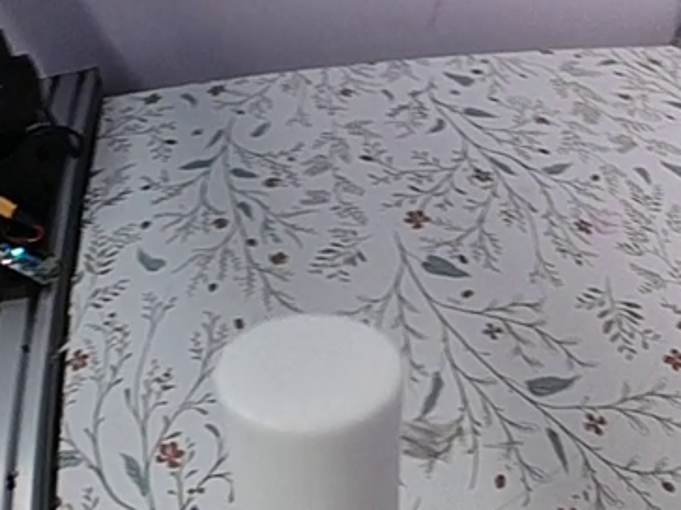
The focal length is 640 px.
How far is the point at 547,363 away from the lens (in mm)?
370

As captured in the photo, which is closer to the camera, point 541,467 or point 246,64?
point 541,467

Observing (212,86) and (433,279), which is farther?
(212,86)

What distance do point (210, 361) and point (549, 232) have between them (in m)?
0.254

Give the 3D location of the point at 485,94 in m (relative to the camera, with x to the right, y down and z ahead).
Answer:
(0.137, -0.150, 0.578)

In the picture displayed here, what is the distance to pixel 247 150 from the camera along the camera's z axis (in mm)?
519

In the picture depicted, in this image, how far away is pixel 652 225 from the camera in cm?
45.5

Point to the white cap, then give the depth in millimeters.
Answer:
(309, 436), 50 millimeters

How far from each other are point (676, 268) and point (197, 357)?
0.338 metres

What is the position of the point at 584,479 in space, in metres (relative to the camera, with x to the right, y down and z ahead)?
(0.133, 0.122, 0.316)

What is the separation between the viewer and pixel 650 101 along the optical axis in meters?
0.581

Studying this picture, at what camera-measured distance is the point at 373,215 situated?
463 mm

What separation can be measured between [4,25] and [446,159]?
0.462 meters

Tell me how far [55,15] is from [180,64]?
14.5cm

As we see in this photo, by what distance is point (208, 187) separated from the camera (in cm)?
48.5

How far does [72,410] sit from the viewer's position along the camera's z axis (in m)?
0.346

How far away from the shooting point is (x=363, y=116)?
0.553 meters
